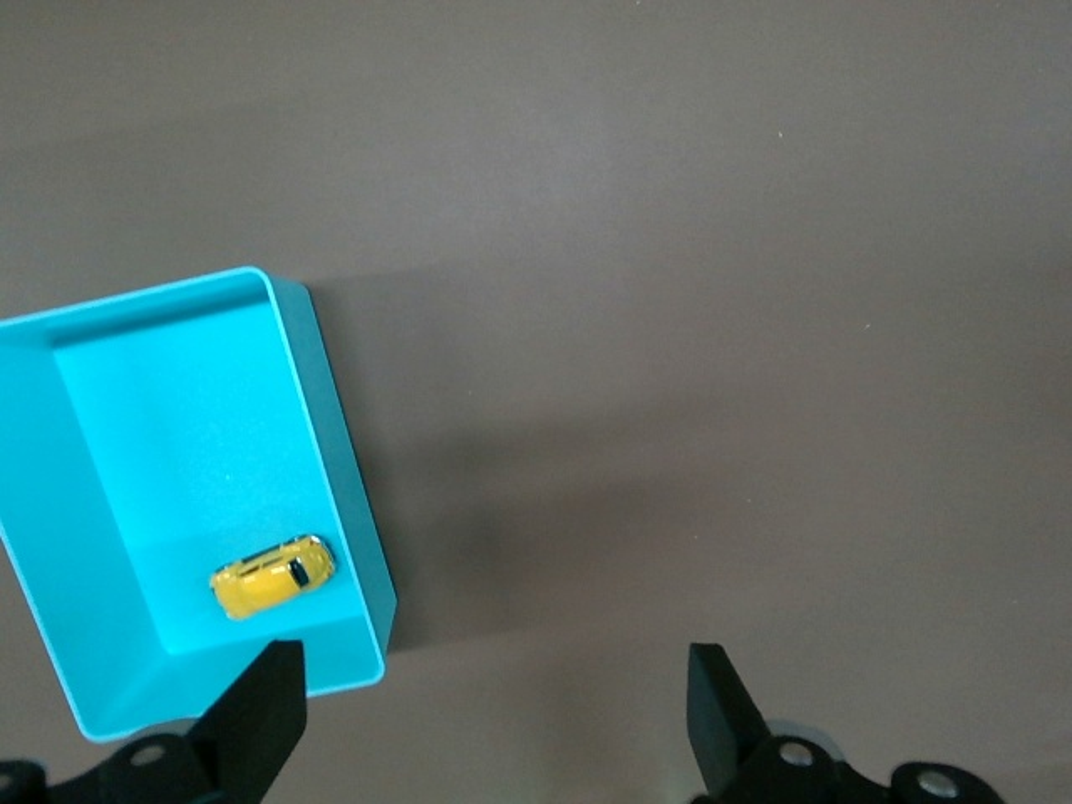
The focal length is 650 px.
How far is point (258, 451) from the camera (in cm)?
55.5
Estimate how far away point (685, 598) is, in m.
0.596
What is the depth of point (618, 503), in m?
0.576
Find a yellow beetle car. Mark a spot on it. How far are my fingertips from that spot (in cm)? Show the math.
Where the fingertips would meet: at (500, 654), depth ≈ 16.4 cm
Yellow beetle car: at (292, 568), depth ≈ 52.5 cm
Ahead = object depth - fingertip depth = 52.5 - 16.4 = 36.1 cm
Right of the fingertips ≈ -19.2 cm
Down from the fingertips ≈ 6.7 cm
Straight-line distance = √(ahead² + right² + down²) = √(36.1² + (-19.2)² + 6.7²) = 41.4 cm
